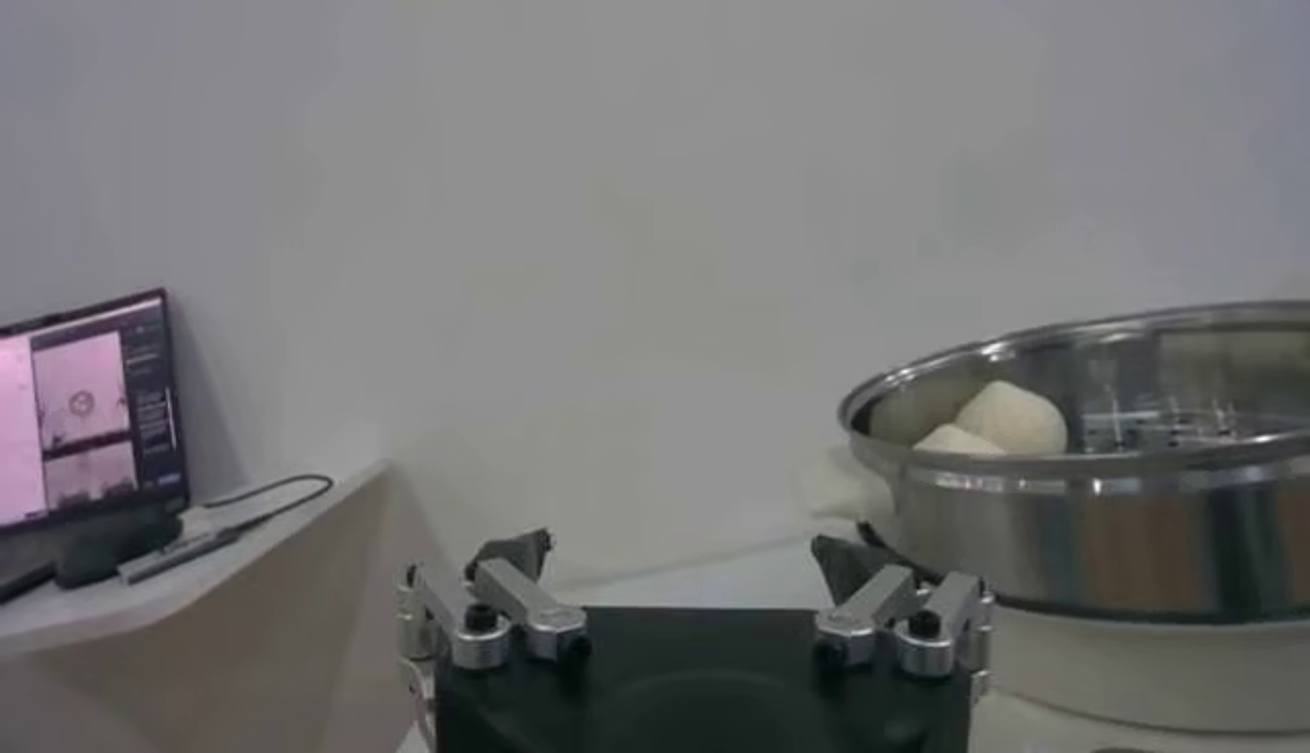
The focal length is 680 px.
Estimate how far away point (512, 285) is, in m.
0.76
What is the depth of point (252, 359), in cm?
80.2
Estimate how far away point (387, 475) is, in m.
0.80
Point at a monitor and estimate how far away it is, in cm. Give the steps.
Pixel: (93, 459)
Edge pixels: (71, 311), (95, 512)
Apparent size = sqrt((95 - 71)^2 + (512 - 311)^2) = 202 px
True size: about 24.2 cm
Distance from the camera = focal length * true size / apparent size = 680 * 24.2 / 202 = 81.5 cm
